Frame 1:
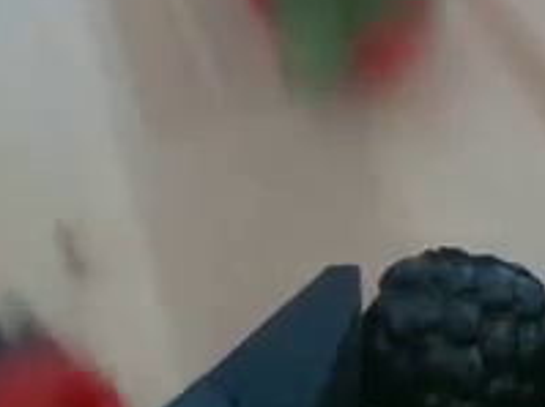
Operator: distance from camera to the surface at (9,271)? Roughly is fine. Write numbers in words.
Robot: One hundred sixty-eight millimetres.
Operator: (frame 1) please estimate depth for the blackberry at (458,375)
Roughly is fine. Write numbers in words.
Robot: Ninety-four millimetres.
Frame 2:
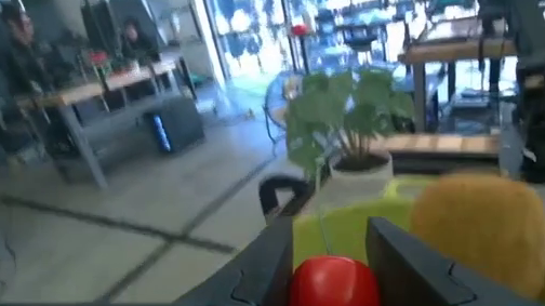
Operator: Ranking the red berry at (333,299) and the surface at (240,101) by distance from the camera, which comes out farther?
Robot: The surface at (240,101).
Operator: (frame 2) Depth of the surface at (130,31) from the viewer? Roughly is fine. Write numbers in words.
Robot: Three thousand nine hundred one millimetres.
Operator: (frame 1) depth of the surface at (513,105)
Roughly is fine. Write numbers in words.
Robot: One hundred seventy-three millimetres.
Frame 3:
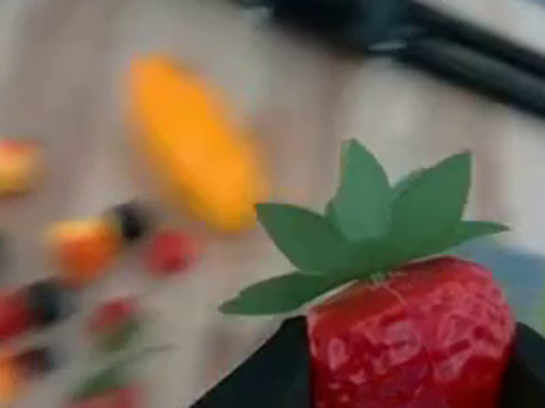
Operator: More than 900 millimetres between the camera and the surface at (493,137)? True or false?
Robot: False.
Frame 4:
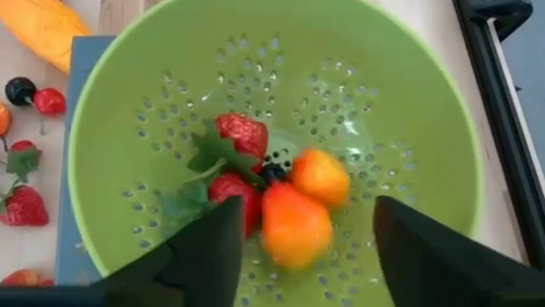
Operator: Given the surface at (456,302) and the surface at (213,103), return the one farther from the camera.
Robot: The surface at (213,103).
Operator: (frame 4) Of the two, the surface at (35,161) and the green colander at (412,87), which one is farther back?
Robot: The surface at (35,161).
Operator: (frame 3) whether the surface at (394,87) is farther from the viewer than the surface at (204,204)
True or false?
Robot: True.
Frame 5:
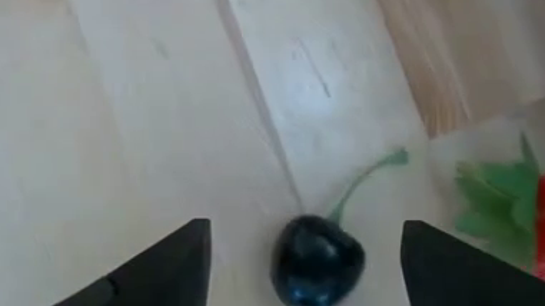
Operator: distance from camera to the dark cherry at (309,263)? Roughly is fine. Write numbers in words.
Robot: One hundred twenty-three millimetres.
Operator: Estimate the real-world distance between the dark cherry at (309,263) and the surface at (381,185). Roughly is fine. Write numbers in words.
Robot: Thirty-four millimetres.
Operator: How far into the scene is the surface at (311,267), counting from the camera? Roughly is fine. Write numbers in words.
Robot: One hundred twenty-three millimetres.
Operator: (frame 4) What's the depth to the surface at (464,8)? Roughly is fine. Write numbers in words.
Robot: Four hundred twenty-three millimetres.
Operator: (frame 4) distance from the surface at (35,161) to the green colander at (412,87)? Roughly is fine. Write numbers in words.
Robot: Three hundred three millimetres.
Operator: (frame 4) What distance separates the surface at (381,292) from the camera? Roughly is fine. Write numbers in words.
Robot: One hundred fifty-one millimetres.
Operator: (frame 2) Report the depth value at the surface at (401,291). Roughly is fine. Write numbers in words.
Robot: Seventy-five millimetres.
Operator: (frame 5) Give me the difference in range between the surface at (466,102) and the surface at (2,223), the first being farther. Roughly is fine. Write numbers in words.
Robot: Twenty-one millimetres.
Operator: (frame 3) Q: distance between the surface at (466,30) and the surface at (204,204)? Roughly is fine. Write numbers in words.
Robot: Three hundred twenty-six millimetres.
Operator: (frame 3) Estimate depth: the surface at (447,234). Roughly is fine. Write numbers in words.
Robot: One hundred seven millimetres.
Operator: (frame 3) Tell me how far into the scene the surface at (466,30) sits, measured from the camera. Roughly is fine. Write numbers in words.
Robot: Five hundred ninety-two millimetres.
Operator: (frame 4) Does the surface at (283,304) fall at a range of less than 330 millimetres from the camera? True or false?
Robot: True.
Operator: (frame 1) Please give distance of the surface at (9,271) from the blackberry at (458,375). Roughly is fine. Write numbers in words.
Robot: One hundred millimetres.
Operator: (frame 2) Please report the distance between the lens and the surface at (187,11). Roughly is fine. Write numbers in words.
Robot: Four thousand four hundred sixty-one millimetres.
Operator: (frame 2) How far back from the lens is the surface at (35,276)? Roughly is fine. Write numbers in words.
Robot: Two thousand two hundred forty-nine millimetres.
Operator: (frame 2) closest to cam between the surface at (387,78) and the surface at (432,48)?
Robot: The surface at (387,78).
